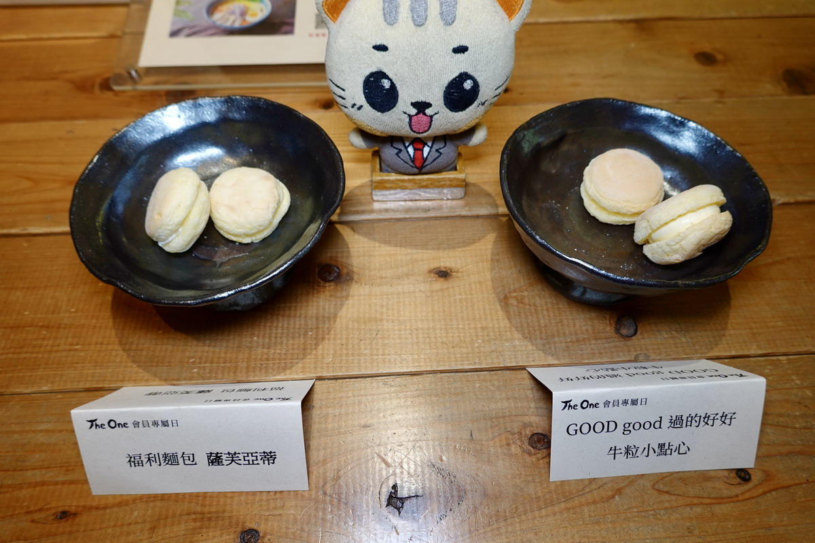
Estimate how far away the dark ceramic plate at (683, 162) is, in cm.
32.4
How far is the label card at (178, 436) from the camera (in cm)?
26.8
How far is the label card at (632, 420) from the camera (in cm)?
27.6
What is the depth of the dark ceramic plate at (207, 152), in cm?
32.0
